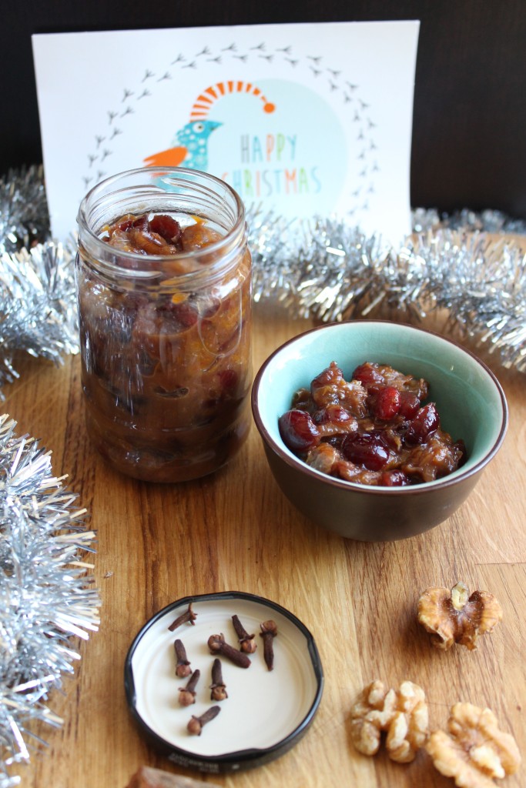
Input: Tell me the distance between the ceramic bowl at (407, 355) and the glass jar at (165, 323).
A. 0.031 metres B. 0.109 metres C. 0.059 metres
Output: B
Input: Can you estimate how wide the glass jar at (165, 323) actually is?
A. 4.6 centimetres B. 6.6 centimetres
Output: B
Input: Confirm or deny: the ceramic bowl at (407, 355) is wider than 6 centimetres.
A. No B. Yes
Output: B
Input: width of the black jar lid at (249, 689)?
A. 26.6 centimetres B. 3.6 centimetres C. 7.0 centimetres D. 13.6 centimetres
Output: C
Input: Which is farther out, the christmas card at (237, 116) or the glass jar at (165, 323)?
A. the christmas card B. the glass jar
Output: A
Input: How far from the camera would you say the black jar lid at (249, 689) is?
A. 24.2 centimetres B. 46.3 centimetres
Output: B
